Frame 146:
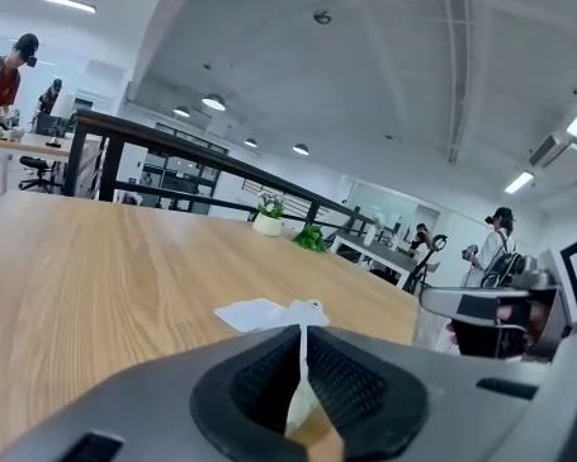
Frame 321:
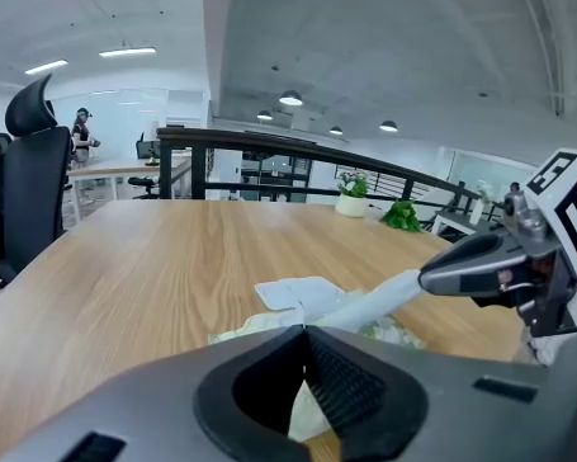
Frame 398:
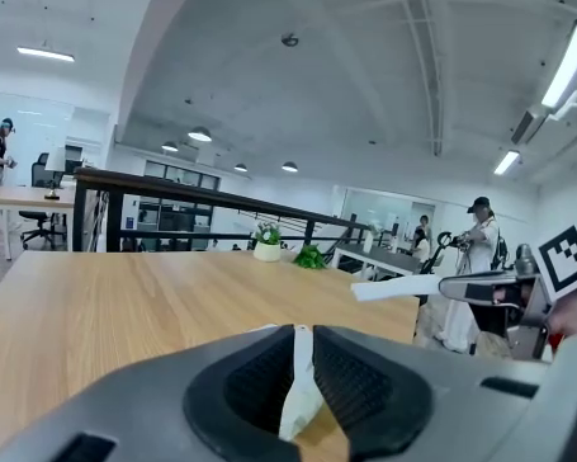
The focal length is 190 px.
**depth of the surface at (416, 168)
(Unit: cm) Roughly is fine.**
Looks like 442 cm.

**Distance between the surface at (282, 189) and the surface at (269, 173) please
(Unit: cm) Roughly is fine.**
Best guess: 79 cm.

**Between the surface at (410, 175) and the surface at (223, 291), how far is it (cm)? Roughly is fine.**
Estimated: 556 cm.

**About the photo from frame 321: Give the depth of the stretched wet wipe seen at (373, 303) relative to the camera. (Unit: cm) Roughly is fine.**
Close to 17 cm.

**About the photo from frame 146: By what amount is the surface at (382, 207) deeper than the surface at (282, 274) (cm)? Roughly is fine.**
About 457 cm.

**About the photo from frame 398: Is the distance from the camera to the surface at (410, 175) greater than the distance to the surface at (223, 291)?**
yes

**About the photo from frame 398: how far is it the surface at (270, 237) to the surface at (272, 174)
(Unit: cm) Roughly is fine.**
My estimate is 605 cm.

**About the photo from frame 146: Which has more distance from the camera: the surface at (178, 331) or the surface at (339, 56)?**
That's the surface at (339, 56).

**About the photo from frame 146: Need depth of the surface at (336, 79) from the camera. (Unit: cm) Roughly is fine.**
Around 317 cm.

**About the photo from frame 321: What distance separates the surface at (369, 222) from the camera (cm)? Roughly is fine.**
69 cm from the camera.

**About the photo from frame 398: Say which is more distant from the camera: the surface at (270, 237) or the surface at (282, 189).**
Farther: the surface at (282, 189)

